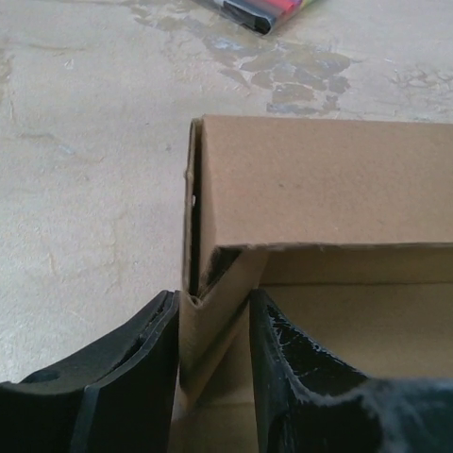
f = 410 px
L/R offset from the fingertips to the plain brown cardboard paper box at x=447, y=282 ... 11 cm to the right.
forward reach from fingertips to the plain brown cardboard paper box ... 3 cm.
